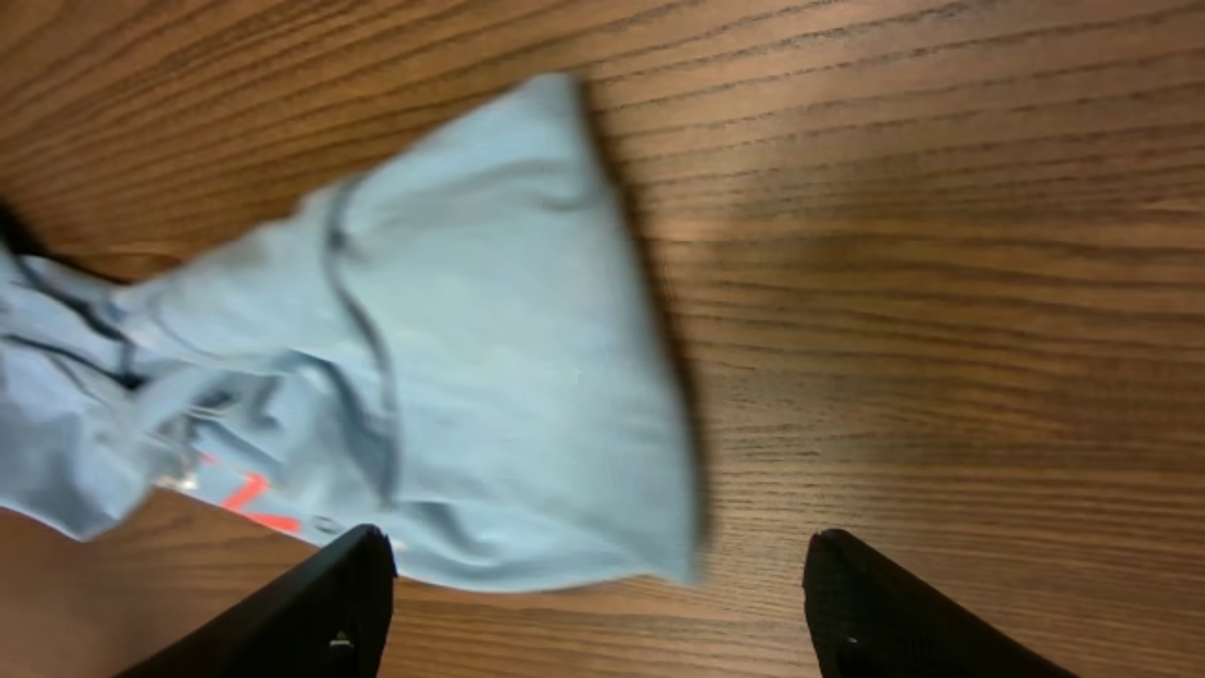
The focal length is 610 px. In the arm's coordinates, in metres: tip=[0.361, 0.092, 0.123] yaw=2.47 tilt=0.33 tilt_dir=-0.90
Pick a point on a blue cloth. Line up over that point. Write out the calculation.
Blue cloth: pixel (390, 368)
Spot straight below the gripper: (720, 312)
Error right in the picture ≈ -0.131 m
Error up in the picture ≈ -0.034 m
Picture right, in the arm's axes = (cos(yaw), sin(yaw)) = (cos(2.47), sin(2.47)) = (-0.783, 0.622)
Picture up, in the arm's axes = (-sin(yaw), cos(yaw)) = (-0.622, -0.783)
Move = error right × picture right + error up × picture up = -0.131 × (-0.783, 0.622) + (-0.034) × (-0.622, -0.783) = (0.124, -0.055) m
Goal = tip + move = (0.361, 0.092) + (0.124, -0.055) = (0.485, 0.037) m
Distance to move = √(0.124² + (-0.055)²) = 0.136 m
Lined up already (within 0.02 m)? 0.136 ≥ 0.02, so no
